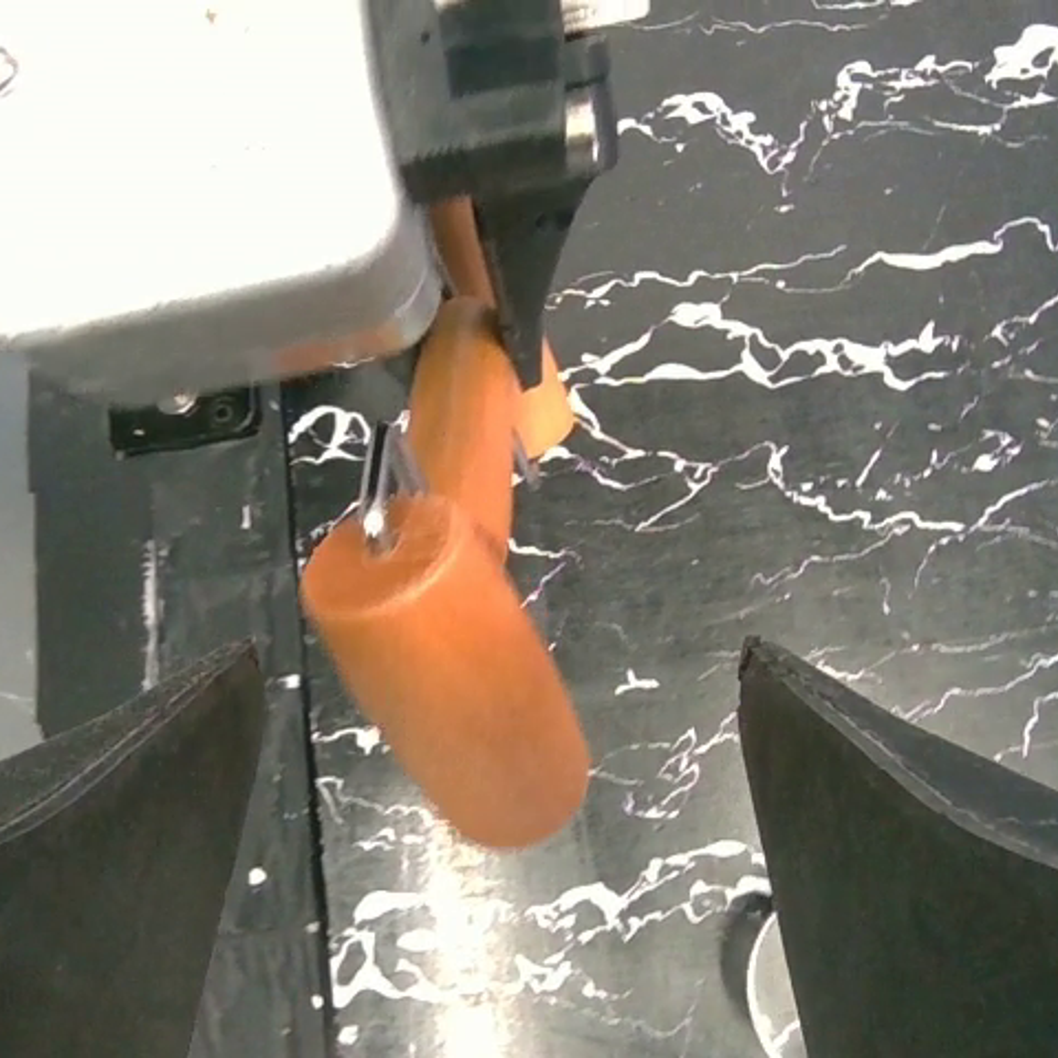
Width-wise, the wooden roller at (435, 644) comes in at 2.8 cm.
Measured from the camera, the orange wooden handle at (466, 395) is 20.2 cm away.
